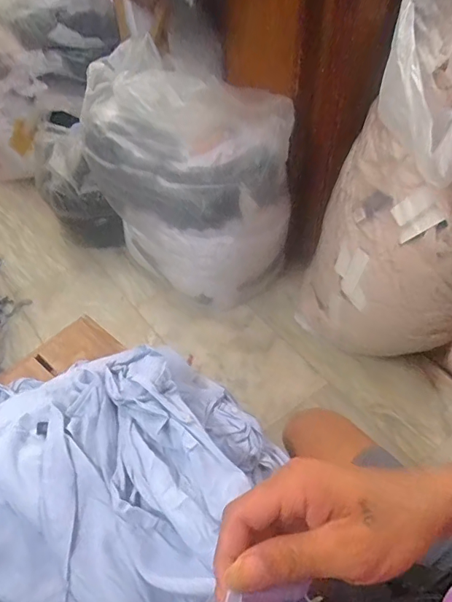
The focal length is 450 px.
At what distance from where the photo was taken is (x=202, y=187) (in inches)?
46.37

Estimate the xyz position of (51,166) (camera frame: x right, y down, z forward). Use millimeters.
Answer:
(-568, -437, 1467)

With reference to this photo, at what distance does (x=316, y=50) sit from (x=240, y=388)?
86.7 cm

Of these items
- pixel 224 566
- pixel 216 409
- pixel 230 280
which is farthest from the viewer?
pixel 230 280

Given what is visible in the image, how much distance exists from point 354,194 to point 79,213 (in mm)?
910

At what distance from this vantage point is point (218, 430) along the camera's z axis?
24.20 inches

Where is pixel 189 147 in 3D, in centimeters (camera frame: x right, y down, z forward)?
(-9.4, -39.1, 114.9)

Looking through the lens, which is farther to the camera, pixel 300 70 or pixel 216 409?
pixel 300 70

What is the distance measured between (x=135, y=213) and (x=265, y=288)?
484mm

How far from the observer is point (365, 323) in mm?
1186

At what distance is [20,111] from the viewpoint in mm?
1734

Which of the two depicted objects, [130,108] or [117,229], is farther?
[117,229]

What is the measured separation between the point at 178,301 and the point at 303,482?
4.017 feet

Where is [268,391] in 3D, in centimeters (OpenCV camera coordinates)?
(12.1, 25.7, 127.6)

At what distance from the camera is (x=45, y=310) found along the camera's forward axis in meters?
1.483

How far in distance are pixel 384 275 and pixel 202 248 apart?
1.681ft

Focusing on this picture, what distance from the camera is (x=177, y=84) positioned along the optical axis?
1066 millimetres

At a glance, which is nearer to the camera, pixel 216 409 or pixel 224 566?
pixel 224 566

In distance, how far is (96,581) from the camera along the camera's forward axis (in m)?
0.463

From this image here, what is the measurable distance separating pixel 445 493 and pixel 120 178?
45.44 inches

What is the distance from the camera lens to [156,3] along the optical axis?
3.608 feet

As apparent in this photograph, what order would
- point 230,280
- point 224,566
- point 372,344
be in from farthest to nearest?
point 230,280 > point 372,344 > point 224,566

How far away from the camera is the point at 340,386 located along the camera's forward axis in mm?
1291
